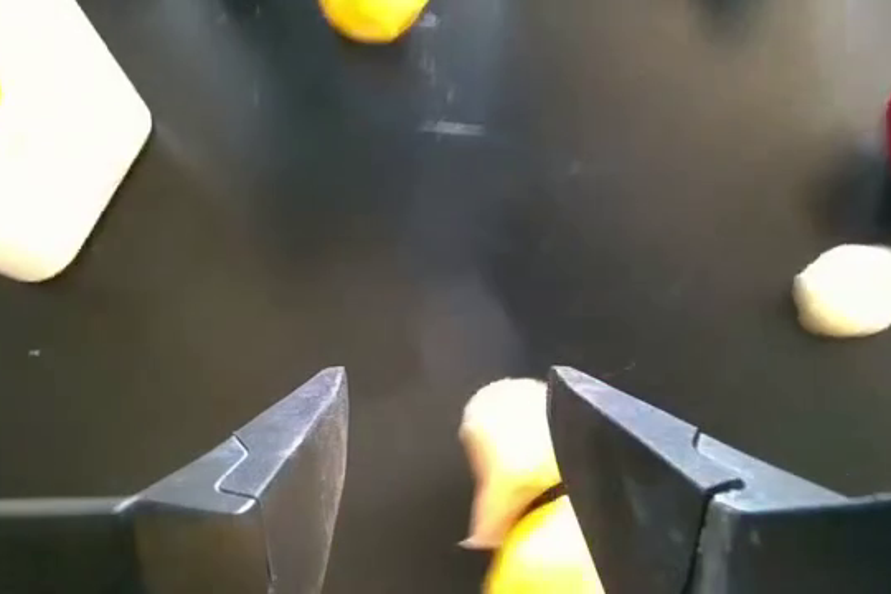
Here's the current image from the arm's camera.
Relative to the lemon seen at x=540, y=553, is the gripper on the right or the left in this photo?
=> Left
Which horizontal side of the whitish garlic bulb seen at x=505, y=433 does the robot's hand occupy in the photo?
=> Left
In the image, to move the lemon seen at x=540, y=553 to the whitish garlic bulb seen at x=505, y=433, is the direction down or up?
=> Up
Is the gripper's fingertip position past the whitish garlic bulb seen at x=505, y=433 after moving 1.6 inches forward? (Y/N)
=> N
